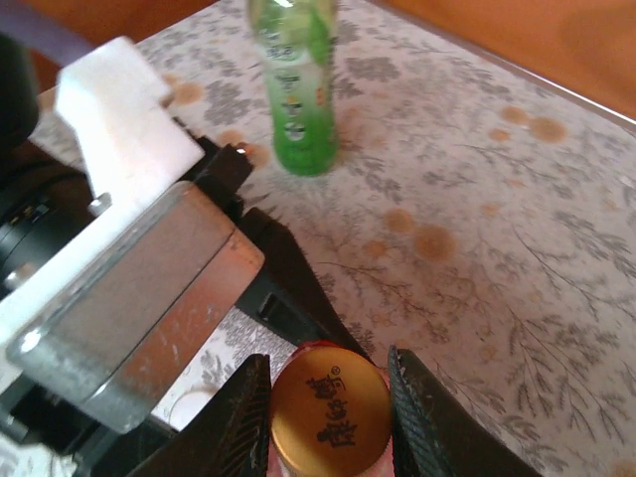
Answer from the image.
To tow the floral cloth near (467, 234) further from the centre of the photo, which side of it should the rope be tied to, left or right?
right
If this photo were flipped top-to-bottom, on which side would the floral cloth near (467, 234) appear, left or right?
right
